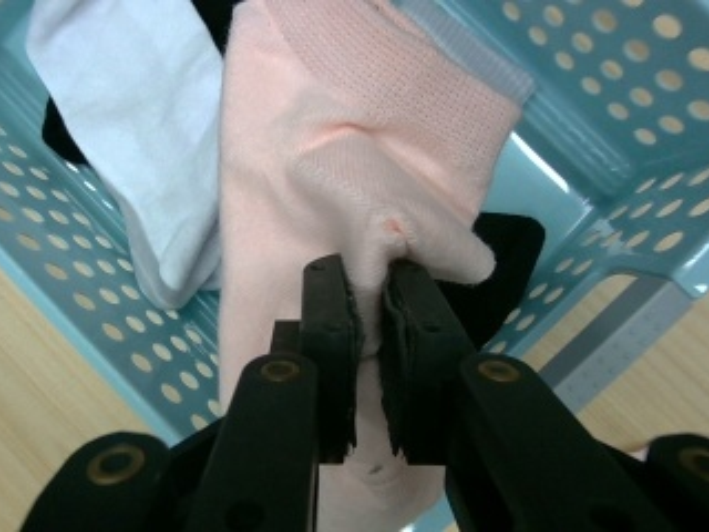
Input: how far away is the blue basket at (x=650, y=100) from the camera in this shot
Report lengths in centimeters. If something is missing from the image, reply "None".
Output: 18.5 centimeters
